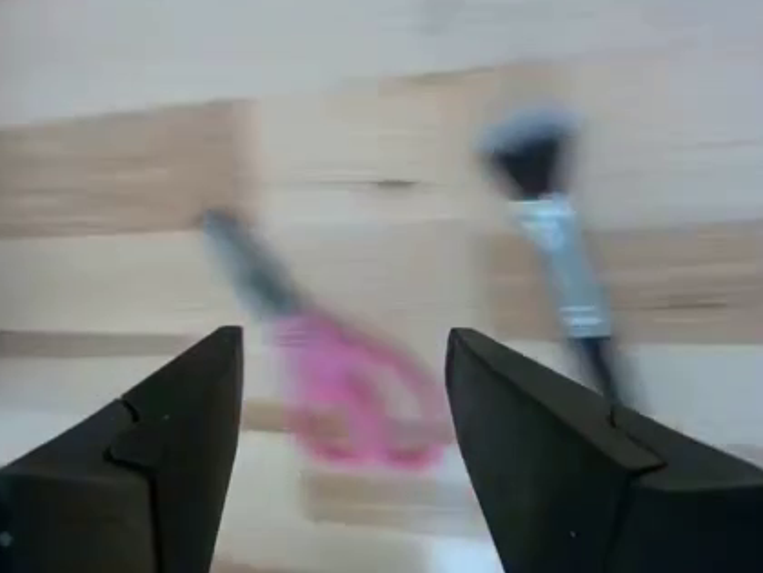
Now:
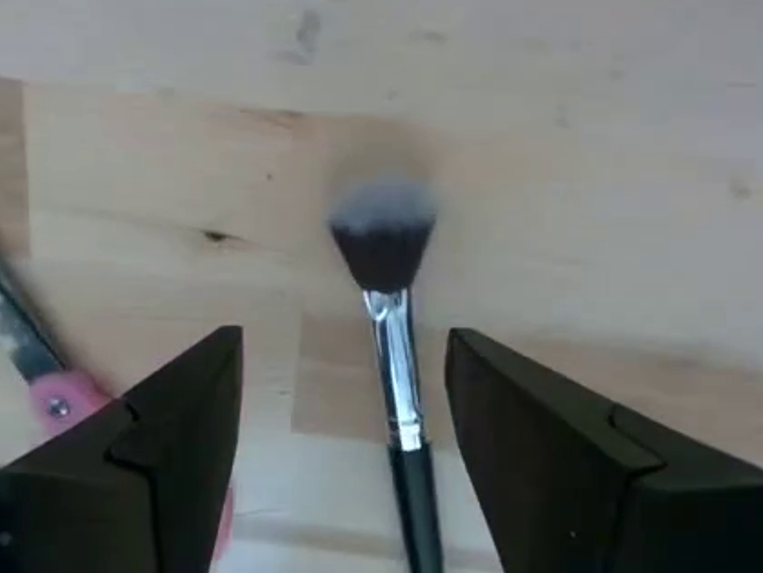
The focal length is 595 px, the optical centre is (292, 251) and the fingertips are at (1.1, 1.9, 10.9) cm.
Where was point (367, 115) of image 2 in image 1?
[501, 61]
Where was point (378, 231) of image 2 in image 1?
[520, 154]
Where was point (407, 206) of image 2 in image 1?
[542, 128]
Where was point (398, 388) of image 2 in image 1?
[570, 285]
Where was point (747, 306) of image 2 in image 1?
out of view
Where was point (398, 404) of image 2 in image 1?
[570, 298]
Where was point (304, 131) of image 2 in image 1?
[453, 87]
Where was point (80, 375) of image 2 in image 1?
[310, 317]
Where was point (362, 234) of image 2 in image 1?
[510, 158]
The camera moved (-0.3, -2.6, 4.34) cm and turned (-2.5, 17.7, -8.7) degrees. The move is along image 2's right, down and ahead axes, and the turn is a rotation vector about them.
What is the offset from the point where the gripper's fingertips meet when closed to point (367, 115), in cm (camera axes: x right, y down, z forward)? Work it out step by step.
Match in image 1: (501, 61)
Lens distortion: small
Corrected for the turn = (501, 61) rotated by (2.5, -17.7, 8.7) degrees = (338, 64)
Disparity in y = 64 - 115 = -51 px
Pixels from centre = 64 - 251 = -187 px
Depth = (focal length * move down - pixels from centre * move ahead) / disparity = (595 * (-2.6) - (-187) * 4.34) / (-51) = (-1547 - (-811.58)) / (-51) = -735.42 / (-51) = 14.4 cm
Right of the camera = (x - centre x) * depth / focal length = (367 - 292) * 14.4 / 595 = 1.8 cm
Down from the camera = (y - centre y) * depth / focal length = (115 - 251) * 14.4 / 595 = -3.3 cm
Offset = (right, down, depth) - fingertips = (1.8, -3.3, 14.4) - (1.1, 1.9, 10.9) = (0.7, -5.2, 3.5) cm
If I closed now, would that point be between the fingertips? no
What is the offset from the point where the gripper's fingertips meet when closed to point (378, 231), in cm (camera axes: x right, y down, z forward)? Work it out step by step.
Match in image 1: (520, 154)
Lens distortion: small
Corrected for the turn = (520, 154) rotated by (2.5, -17.7, 8.7) degrees = (340, 155)
Disparity in y = 155 - 231 = -76 px
Pixels from centre = 155 - 251 = -96 px
Depth = (focal length * move down - pixels from centre * move ahead) / disparity = (595 * (-2.6) - (-96) * 4.34) / (-76) = (-1547 - (-416.64)) / (-76) = -1130.36 / (-76) = 14.9 cm
Right of the camera = (x - centre x) * depth / focal length = (378 - 292) * 14.9 / 595 = 2.2 cm
Down from the camera = (y - centre y) * depth / focal length = (231 - 251) * 14.9 / 595 = -0.5 cm
Offset = (right, down, depth) - fingertips = (2.2, -0.5, 14.9) - (1.1, 1.9, 10.9) = (1.1, -2.4, 4.0) cm
If I closed now, would that point be between the fingertips? no
